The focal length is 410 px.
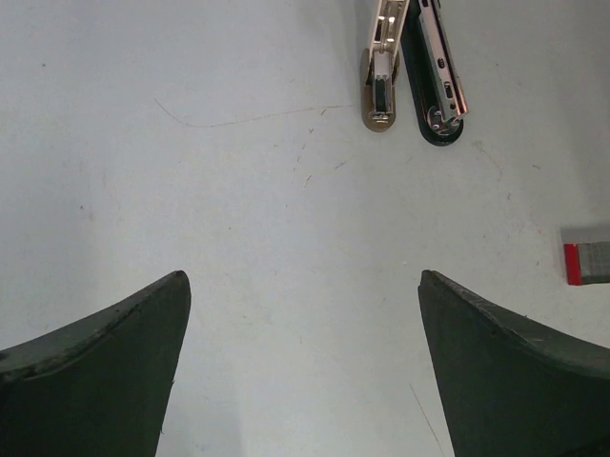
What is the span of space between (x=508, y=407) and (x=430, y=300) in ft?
0.177

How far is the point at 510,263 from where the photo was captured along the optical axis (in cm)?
34.8

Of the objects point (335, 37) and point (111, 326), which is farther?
point (335, 37)

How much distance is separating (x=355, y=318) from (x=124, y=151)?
23.2 cm

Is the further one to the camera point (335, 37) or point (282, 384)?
point (335, 37)

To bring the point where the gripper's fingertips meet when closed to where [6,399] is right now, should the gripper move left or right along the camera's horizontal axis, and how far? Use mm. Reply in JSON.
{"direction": "left", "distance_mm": 43}

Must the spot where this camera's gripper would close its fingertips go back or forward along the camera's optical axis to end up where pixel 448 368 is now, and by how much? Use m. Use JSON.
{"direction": "back", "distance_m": 0.032}

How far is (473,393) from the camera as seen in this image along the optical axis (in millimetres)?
100

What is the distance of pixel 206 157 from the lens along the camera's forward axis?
0.336 m

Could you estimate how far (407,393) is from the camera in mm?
333

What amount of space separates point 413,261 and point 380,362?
87mm

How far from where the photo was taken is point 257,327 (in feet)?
1.077

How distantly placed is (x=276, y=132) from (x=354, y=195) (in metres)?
0.083

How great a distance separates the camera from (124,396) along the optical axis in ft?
0.315

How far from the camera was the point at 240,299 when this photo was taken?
0.329 m

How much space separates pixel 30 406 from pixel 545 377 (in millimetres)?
85

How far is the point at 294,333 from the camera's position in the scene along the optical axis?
0.330m

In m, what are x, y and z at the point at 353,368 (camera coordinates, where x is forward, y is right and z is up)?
(0.331, 0.039, -0.114)

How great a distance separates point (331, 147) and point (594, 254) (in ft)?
0.789

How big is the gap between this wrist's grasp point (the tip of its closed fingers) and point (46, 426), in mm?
93

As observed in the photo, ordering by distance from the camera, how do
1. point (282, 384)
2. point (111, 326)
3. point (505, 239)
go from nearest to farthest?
point (111, 326) < point (282, 384) < point (505, 239)

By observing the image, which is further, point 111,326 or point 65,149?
point 65,149

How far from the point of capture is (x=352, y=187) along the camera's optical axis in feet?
1.125

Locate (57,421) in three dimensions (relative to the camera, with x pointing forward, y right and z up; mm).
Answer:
(71, -43, -34)

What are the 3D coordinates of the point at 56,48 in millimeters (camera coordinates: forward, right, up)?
(334, -203, 148)

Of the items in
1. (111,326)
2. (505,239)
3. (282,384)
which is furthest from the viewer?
(505,239)

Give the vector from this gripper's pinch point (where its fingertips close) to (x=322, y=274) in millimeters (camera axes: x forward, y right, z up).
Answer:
(186, 15, -20)
